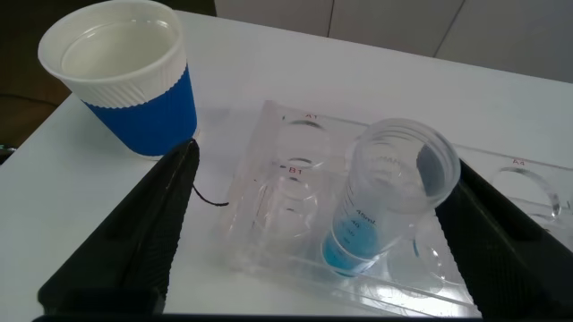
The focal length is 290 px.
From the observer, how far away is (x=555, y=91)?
26.6cm

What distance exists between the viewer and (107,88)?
0.15 metres

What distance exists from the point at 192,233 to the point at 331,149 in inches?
4.72

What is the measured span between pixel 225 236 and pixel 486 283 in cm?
14.8

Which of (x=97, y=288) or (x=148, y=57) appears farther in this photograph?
(x=148, y=57)

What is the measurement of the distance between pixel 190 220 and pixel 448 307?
0.556 feet

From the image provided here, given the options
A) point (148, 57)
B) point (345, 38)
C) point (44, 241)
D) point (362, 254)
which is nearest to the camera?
point (362, 254)

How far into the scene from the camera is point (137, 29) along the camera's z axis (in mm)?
176

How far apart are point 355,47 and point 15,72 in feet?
5.73

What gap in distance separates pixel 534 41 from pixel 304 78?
0.84 meters

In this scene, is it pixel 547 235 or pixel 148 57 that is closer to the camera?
pixel 547 235

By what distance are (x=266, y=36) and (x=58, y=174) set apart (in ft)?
0.75

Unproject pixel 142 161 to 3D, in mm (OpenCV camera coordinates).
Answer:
(-106, 1, 222)

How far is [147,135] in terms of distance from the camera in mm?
192

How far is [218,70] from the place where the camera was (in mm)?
278

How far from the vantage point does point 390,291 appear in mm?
172

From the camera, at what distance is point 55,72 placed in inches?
5.74

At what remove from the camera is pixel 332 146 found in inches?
9.13

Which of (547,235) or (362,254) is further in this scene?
(362,254)

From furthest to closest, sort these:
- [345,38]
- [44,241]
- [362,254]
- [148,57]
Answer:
[345,38], [44,241], [148,57], [362,254]

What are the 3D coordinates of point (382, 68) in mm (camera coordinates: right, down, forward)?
(99, -89, 280)

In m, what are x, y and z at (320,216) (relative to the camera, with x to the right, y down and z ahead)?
(0.027, 0.038, 0.197)

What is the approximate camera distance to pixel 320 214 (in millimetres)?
197
